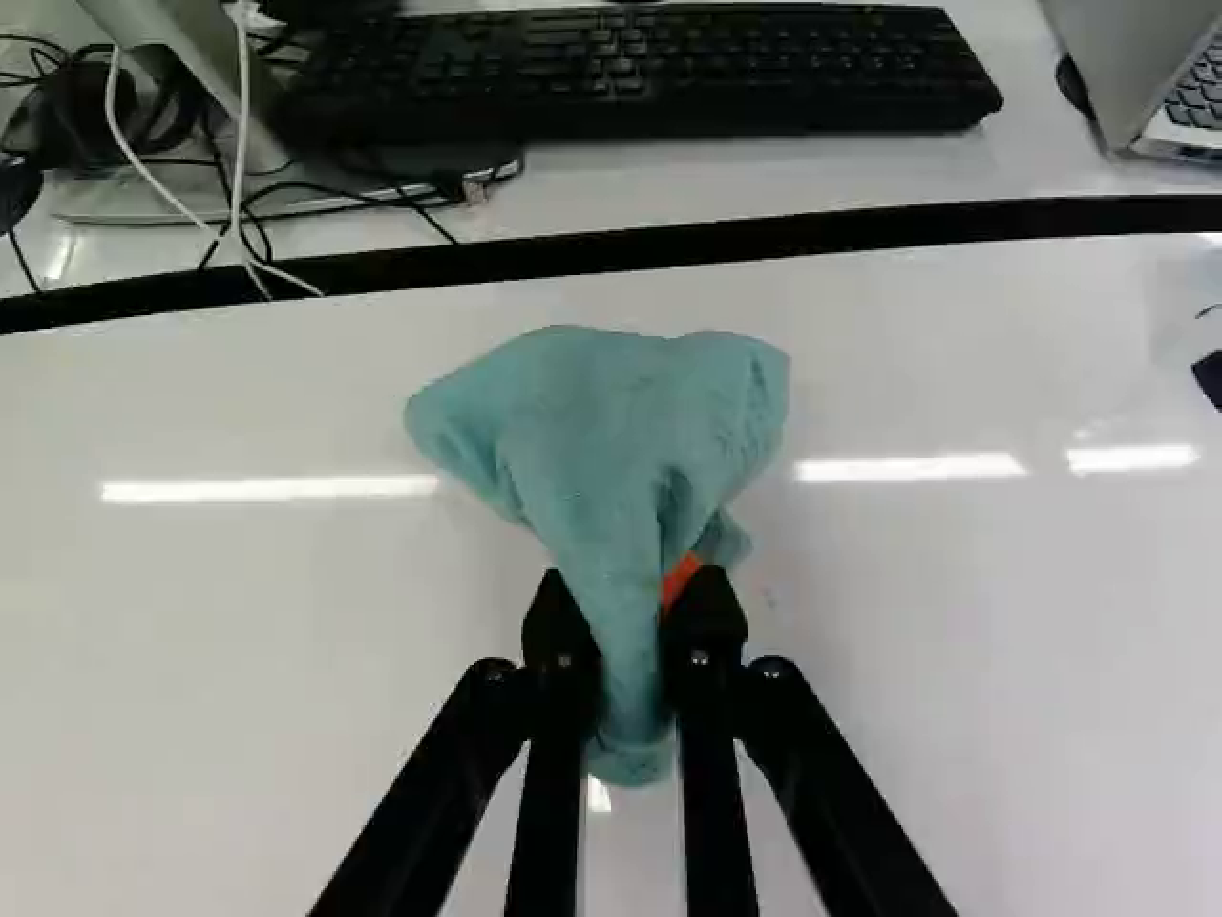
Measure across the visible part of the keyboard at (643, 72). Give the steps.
Real span ≈ 43.1 cm
Edges: (290, 84), (978, 62)
Apparent span = √((978 − 290)² + (84 − 62)²) = 688 px
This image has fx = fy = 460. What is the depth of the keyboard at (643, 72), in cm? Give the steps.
Distance from the camera = focal length × real span ÷ apparent span = 460 × 43.1 ÷ 688 = 28.8 cm
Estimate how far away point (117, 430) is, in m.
0.25
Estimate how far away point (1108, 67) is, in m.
0.26
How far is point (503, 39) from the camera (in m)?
0.29
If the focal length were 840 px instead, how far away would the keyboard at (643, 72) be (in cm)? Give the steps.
Distance from the camera = focal length × real span ÷ apparent span = 840 × 43.1 ÷ 688 = 52.6 cm
